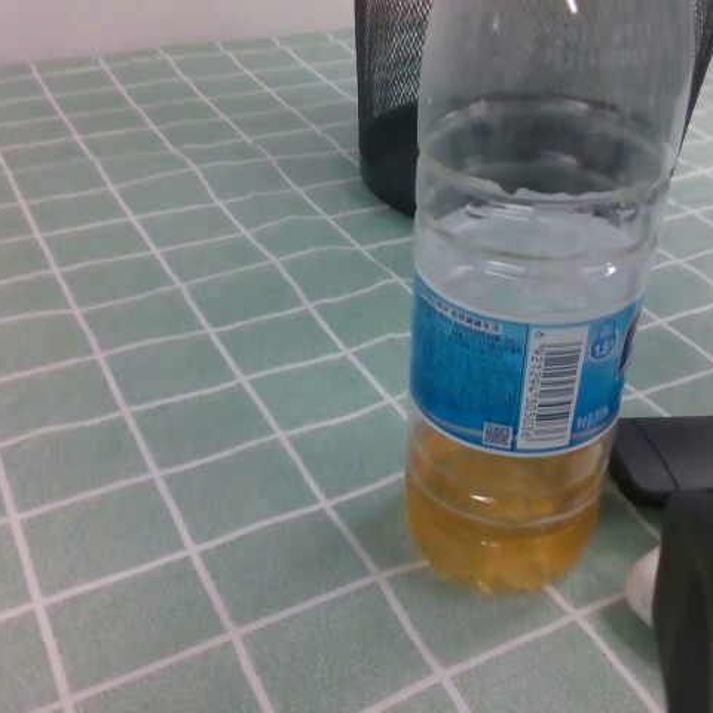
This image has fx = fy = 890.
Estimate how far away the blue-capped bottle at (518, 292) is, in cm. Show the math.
True span ≈ 5.8 cm
Opposite edges: (415, 288), (642, 297)
Apparent span = sqrt((642 - 415)^2 + (297 - 288)^2) = 227 px
Distance = focal length * true span / apparent span = 890 * 5.8 / 227 = 22.7 cm
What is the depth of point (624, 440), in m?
0.310
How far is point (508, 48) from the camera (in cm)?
19.6
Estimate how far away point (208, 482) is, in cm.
31.8
